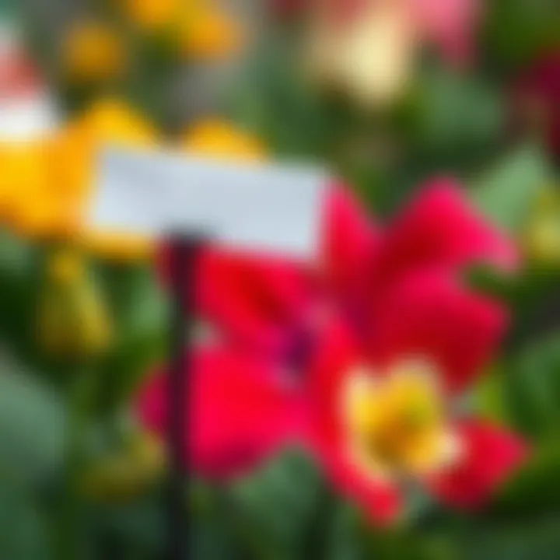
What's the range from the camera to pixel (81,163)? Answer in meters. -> Around 1.062 m.
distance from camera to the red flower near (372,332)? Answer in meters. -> 0.966 m from the camera.
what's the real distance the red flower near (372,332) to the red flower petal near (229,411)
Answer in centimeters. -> Estimated: 9.4 cm.
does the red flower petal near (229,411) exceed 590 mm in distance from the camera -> yep
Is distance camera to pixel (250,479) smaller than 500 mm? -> nope
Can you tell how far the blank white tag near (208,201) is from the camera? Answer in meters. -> About 0.880 m.
